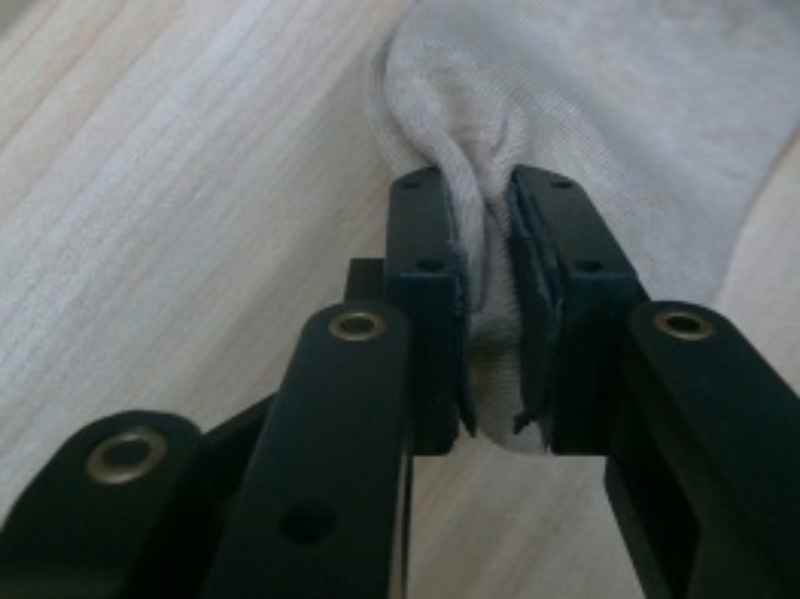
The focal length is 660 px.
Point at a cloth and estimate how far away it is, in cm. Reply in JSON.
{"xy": [603, 56], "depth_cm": 14.1}
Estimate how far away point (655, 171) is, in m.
0.134
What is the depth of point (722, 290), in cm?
13.6
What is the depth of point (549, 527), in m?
0.126
